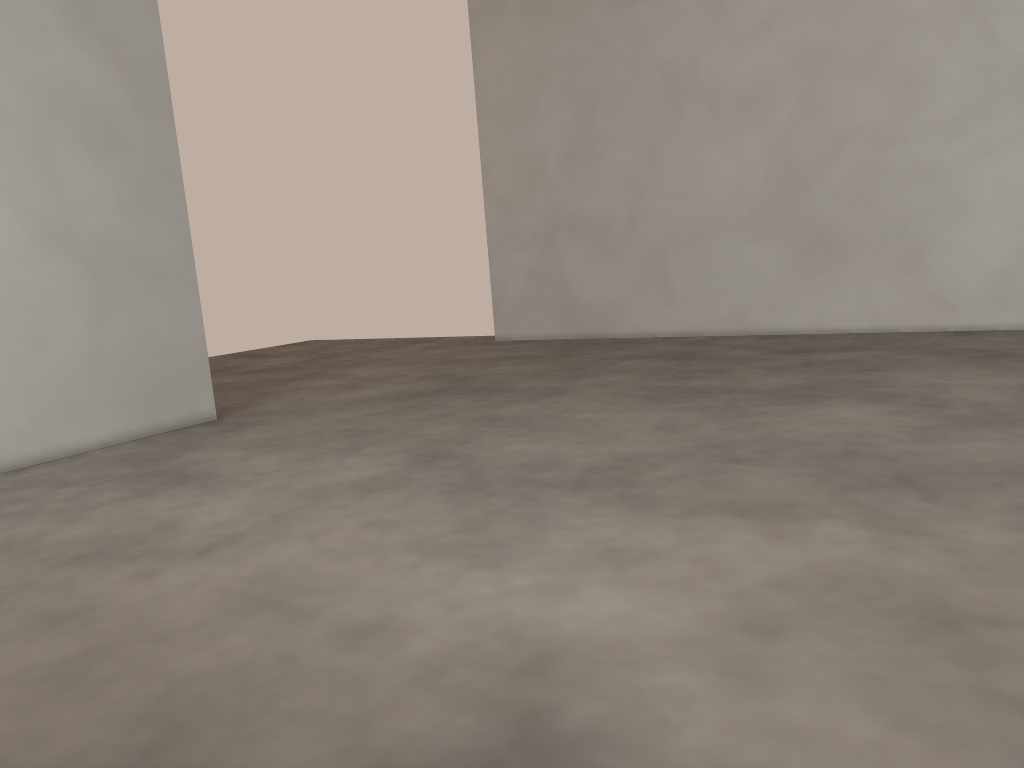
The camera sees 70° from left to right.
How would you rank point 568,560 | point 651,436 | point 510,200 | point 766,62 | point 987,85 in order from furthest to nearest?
1. point 510,200
2. point 766,62
3. point 987,85
4. point 651,436
5. point 568,560

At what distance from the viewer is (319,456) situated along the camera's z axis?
5.779ft

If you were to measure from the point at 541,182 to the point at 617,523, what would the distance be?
3.09m

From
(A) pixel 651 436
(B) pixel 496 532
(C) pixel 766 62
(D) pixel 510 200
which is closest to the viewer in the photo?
(B) pixel 496 532

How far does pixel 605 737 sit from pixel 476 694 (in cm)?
14.1

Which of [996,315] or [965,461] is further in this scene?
[996,315]

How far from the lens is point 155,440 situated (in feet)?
6.95

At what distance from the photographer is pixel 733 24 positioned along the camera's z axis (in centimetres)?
333.6

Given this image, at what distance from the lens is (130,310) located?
2.13 meters

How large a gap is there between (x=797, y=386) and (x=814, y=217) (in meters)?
1.46

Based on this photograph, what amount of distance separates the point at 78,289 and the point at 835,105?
298.8 cm

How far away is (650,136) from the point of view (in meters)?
3.62

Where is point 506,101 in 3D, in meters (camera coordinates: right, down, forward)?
(-0.030, -1.525, 3.980)

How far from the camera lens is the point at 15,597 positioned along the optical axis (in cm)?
105.0

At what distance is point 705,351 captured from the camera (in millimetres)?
3097

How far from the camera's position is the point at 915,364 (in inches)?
93.67

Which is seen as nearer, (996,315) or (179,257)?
(179,257)

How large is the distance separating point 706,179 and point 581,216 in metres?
0.67

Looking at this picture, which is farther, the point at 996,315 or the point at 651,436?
the point at 996,315

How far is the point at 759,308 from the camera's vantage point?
3.49 metres

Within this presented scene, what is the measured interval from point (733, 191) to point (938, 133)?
0.84 metres

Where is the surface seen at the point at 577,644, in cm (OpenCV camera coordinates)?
(7.1, 28.2, 79.8)

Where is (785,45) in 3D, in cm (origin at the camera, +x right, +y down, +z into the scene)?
(120.4, -149.0, 324.3)
